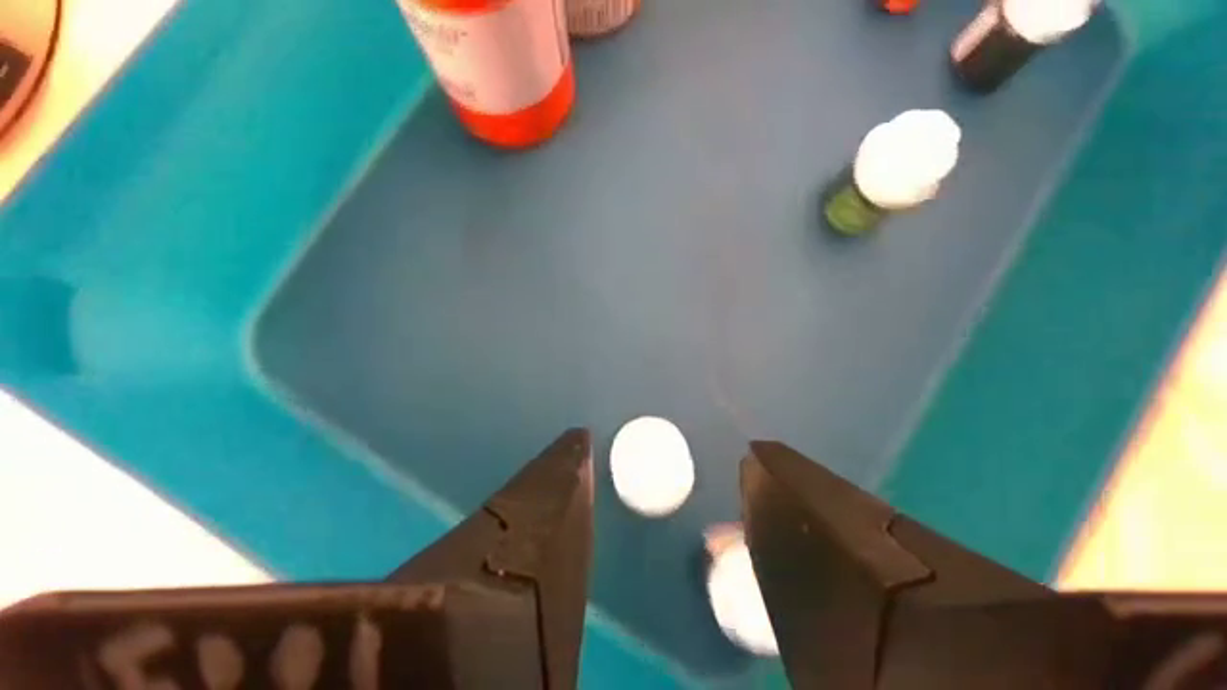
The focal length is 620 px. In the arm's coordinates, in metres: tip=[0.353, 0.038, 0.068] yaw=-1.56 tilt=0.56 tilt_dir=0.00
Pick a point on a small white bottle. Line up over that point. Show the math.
Small white bottle: at (1017, 27)
Where the gripper would land: (665, 464)
Gap right in the image ~ 0.092 m
Gap up in the image ~ 0.110 m
Image right, in the arm's axes = (cos(yaw), sin(yaw)) = (cos(-1.56), sin(-1.56)) = (0.011, -1.000)
Image up, in the arm's axes = (-sin(yaw), cos(yaw)) = (1.000, 0.011)
Move = gap right * image right + gap up * image up = 0.092 * (0.011, -1.000) + 0.110 * (1.000, 0.011) = (0.111, -0.091) m
Goal = tip + move = (0.353, 0.038) + (0.111, -0.091) = (0.464, -0.053) m
Distance to move = sqrt(0.111**2 + (-0.091)**2) = 0.144 m
Lined up before moving (within 0.02 m)? 0.144 >= 0.02, so no
